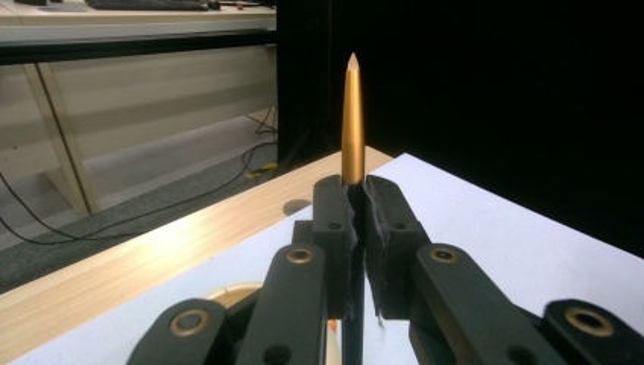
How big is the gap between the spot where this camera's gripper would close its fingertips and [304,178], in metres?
0.426

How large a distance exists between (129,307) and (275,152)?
5.739 ft

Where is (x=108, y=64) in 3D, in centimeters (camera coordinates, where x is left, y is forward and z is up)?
(76.6, 117.1, 42.3)

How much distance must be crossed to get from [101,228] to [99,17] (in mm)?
778

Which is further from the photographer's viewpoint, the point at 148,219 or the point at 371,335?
the point at 148,219

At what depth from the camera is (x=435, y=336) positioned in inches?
2.63

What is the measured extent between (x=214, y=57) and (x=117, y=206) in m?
0.786

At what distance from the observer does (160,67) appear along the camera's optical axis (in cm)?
131.3

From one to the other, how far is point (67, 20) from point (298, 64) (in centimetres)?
75.0

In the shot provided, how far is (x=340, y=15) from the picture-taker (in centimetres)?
125.7

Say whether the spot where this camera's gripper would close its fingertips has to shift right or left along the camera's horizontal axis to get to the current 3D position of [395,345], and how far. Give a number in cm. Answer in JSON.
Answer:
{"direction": "right", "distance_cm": 5.5}

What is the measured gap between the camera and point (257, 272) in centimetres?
34.0

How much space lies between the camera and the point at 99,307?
308 millimetres

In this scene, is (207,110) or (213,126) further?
(213,126)

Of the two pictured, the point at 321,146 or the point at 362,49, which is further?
the point at 321,146

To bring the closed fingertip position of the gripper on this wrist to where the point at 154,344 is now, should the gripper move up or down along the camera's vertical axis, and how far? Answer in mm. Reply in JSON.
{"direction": "down", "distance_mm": 18}

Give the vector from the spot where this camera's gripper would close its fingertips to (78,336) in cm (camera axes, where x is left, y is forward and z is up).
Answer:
(20.6, 14.9, -11.6)

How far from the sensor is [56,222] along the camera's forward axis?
1283mm

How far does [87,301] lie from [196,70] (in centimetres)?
132.2

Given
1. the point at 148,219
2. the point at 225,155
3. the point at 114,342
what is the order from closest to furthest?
the point at 114,342, the point at 148,219, the point at 225,155

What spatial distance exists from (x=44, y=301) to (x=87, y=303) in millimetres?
38

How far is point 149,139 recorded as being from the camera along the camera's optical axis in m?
1.403

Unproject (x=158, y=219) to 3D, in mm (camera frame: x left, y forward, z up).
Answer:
(696, 1395, -156)

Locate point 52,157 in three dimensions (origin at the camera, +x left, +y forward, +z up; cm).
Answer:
(94.8, 114.7, 8.9)

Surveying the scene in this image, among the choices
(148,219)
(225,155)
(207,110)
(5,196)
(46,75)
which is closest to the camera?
(46,75)

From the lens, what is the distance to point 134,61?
1.233 metres

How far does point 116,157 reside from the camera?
1469 mm
